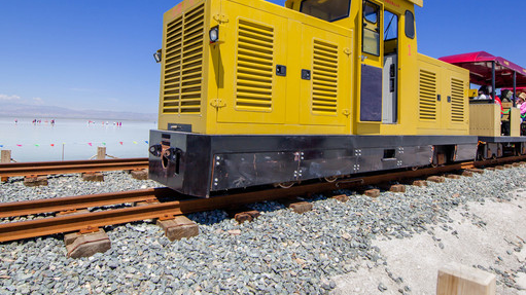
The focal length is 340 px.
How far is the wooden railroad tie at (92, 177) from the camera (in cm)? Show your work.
Opposite edges: (81, 176), (103, 176)
Real span ~ 37.2 cm
Span in pixels = 103 - 81 = 22 px
Depth = focal length * real span / span in pixels = 340 * 37.2 / 22 = 574.9 cm
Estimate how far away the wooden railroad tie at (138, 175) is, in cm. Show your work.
Opposite edges: (130, 175), (148, 173)
Real span ~ 31.5 cm
Span in pixels = sqrt((148 - 130)**2 + (175 - 173)**2) = 18 px
Depth = focal length * real span / span in pixels = 340 * 31.5 / 18 = 595.0 cm
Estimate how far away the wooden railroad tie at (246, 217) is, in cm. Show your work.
Opposite edges: (234, 219), (260, 214)
Real span ~ 29.8 cm
Span in pixels = sqrt((260 - 234)**2 + (219 - 214)**2) = 26 px
Depth = focal length * real span / span in pixels = 340 * 29.8 / 26 = 389.7 cm
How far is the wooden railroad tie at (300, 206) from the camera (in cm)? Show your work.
Opposite edges: (288, 206), (312, 207)
Real span ~ 31.3 cm
Span in pixels = sqrt((312 - 288)**2 + (207 - 206)**2) = 24 px
Depth = focal length * real span / span in pixels = 340 * 31.3 / 24 = 443.4 cm
